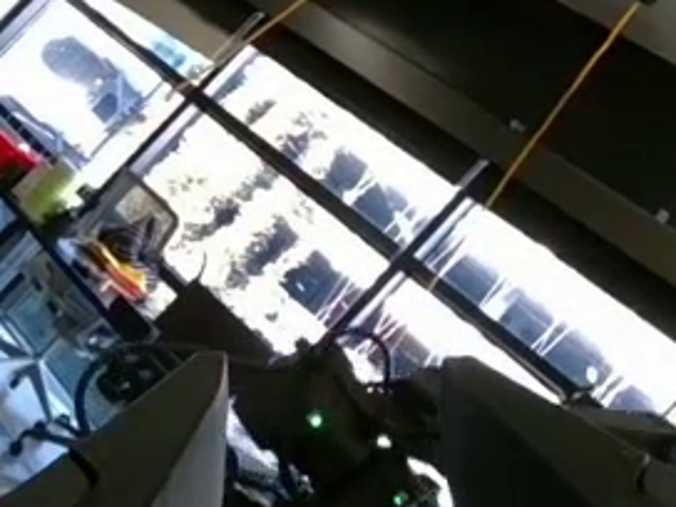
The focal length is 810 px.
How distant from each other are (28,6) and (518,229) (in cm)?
287.8

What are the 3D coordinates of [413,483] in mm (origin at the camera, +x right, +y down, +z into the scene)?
(45, 142, 503)

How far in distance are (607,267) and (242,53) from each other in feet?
6.670

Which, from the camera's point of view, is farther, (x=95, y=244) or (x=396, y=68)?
(x=396, y=68)

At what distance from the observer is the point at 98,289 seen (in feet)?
7.543

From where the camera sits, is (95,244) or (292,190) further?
(292,190)

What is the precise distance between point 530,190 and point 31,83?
2.666 m

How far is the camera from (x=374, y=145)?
12.720 ft

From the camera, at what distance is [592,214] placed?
3.476 metres

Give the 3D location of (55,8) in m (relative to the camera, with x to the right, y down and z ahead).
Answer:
(-1.581, -1.368, 4.342)

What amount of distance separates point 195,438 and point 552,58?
12.657 ft

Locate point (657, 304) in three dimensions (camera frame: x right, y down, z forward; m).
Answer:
(1.299, 0.210, 3.453)

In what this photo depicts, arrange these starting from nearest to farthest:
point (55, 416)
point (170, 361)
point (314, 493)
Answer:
point (314, 493) → point (170, 361) → point (55, 416)

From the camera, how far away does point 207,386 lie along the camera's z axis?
92mm

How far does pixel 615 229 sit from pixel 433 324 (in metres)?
0.844

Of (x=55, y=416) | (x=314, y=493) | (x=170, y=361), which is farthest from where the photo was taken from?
(x=55, y=416)

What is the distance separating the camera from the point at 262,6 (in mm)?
4097

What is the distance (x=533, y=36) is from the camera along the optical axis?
3762 mm

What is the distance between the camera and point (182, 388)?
0.090m

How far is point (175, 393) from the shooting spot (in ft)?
0.292

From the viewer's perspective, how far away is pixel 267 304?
12.308 feet

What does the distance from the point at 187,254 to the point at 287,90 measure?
0.961 m
